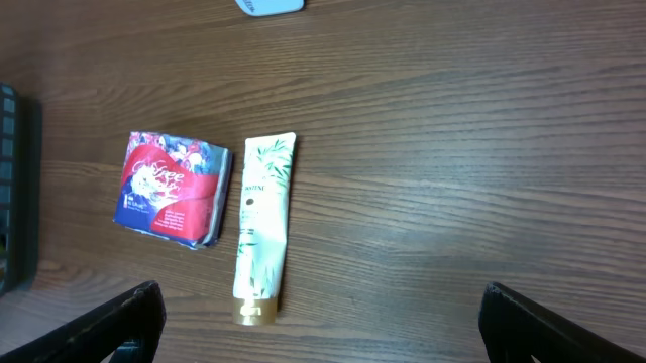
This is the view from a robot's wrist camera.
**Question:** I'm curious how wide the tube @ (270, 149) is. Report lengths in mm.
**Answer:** 51 millimeters

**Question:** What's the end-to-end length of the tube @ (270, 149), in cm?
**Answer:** 20.8 centimeters

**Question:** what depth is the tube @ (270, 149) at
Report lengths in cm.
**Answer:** 38.2 centimeters

